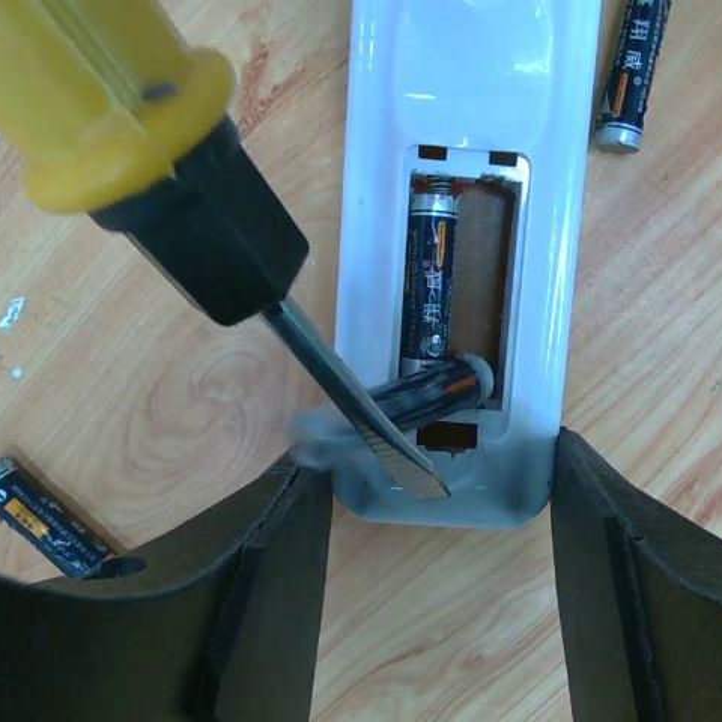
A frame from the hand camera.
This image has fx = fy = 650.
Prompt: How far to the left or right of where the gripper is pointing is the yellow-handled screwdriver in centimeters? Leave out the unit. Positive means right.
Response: -2.3

